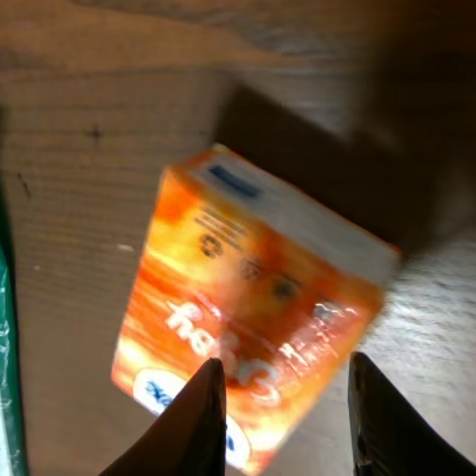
1. where's the orange tissue pack near (265, 275) from the tool tip, lateral vertical and depth
(Unit: inches) Digits only. Count right and down and forward as positive.
-0.1, -1.1, 0.2
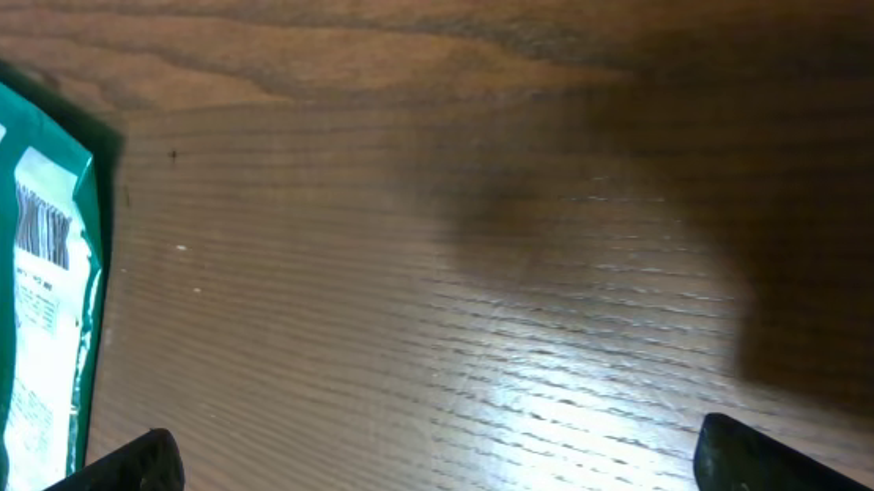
2. where's the package near (24, 203) from the tool tip, lateral vertical and depth
(Unit: inches) Digits only. Use signs: + is right and down and forward.
-7.2, -0.3, 5.8
